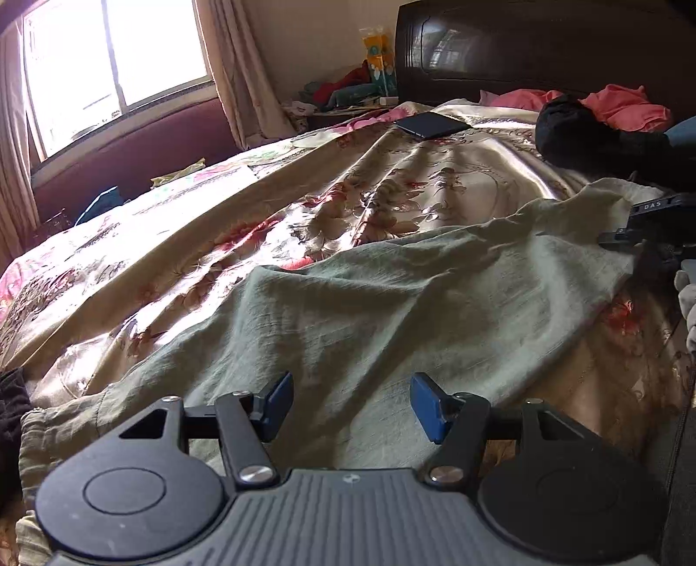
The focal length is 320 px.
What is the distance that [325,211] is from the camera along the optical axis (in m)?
0.417

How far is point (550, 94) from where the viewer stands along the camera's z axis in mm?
560

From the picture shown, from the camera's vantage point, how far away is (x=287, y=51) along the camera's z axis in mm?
1606

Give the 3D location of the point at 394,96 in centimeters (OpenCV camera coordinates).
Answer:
(23.7, -107.5, 146.5)

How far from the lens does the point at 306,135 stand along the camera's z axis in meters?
1.089

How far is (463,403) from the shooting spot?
0.305ft

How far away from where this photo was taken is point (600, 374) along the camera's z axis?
18.5 centimetres

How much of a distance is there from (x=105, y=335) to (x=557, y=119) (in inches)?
29.56

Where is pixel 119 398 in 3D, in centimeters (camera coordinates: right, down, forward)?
(-17.2, 7.4, 18.9)

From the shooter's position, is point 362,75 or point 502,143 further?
point 362,75

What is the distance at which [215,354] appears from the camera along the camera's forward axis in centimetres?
22.3

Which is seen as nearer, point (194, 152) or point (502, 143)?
point (502, 143)

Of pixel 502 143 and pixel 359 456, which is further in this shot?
pixel 502 143

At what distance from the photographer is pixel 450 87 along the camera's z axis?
3.387 ft

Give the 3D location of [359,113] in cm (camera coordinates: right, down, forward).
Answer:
(4.1, -85.4, 131.9)

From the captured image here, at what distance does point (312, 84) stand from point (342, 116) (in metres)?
0.664

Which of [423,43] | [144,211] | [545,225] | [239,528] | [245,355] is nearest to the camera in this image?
[239,528]

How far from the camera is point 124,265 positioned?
43.4 cm

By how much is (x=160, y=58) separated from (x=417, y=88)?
1724 millimetres

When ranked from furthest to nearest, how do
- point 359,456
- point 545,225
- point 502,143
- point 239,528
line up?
point 502,143 → point 545,225 → point 359,456 → point 239,528

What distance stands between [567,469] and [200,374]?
8.80 inches

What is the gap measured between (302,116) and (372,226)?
1.667 meters

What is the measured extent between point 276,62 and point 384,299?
2.115 m
